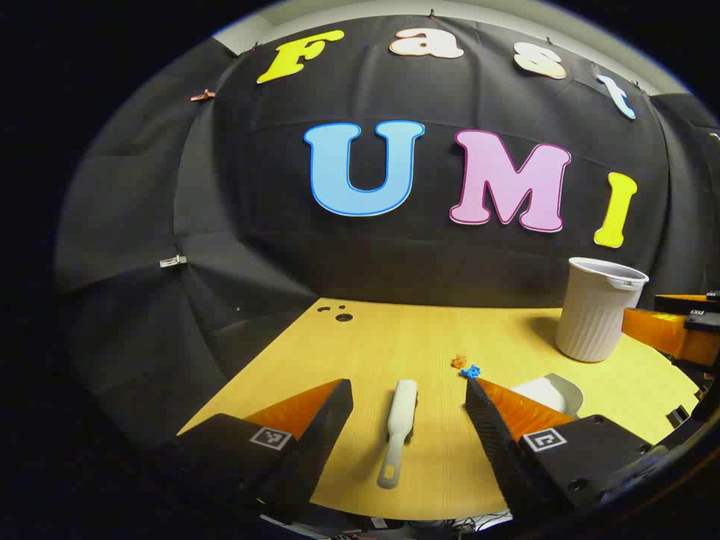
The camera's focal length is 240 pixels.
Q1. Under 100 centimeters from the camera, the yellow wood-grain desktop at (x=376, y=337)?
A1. yes

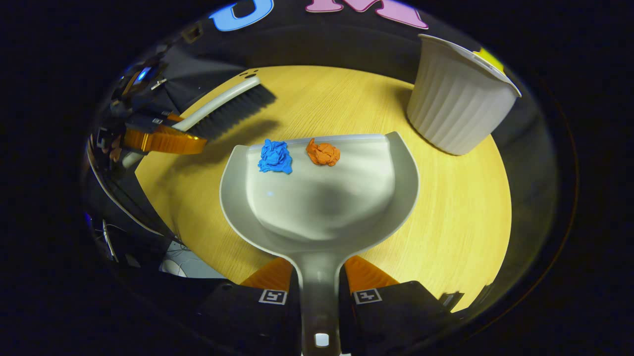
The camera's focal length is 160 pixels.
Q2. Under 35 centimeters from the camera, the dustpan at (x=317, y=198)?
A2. yes

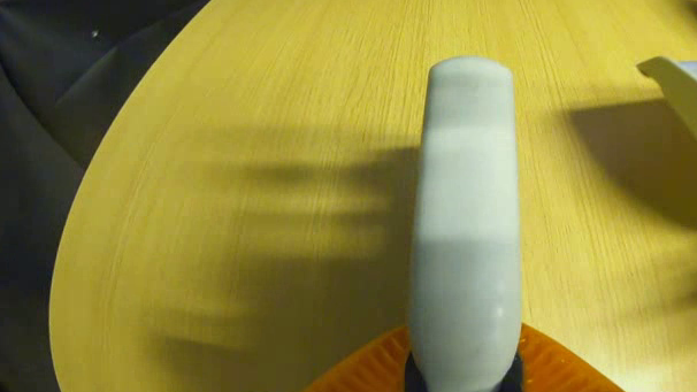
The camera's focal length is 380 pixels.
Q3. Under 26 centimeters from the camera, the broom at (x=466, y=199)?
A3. yes

